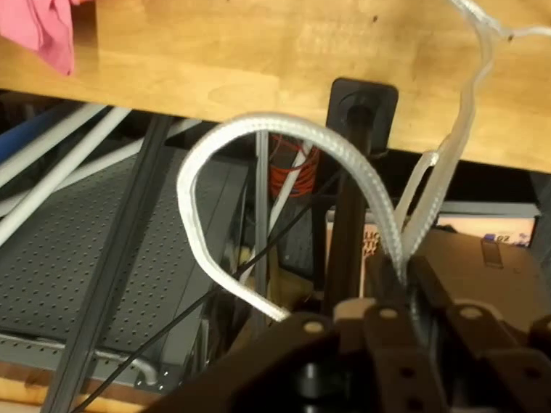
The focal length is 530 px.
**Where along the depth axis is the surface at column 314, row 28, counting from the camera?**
56.7cm

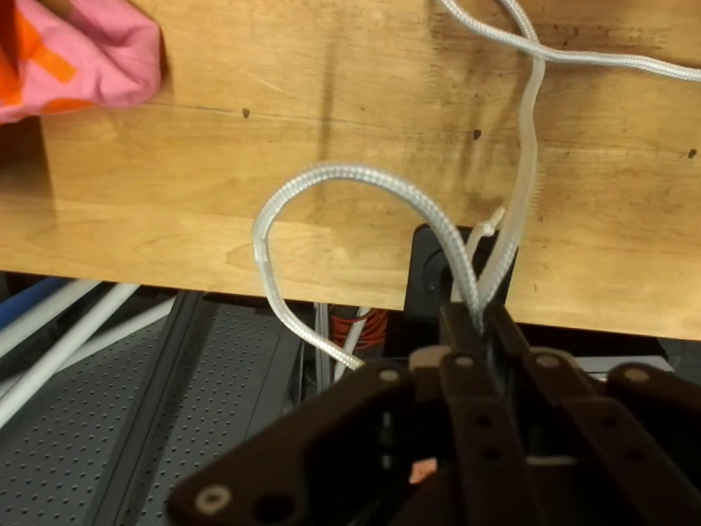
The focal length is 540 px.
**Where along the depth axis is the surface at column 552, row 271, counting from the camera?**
39.7cm

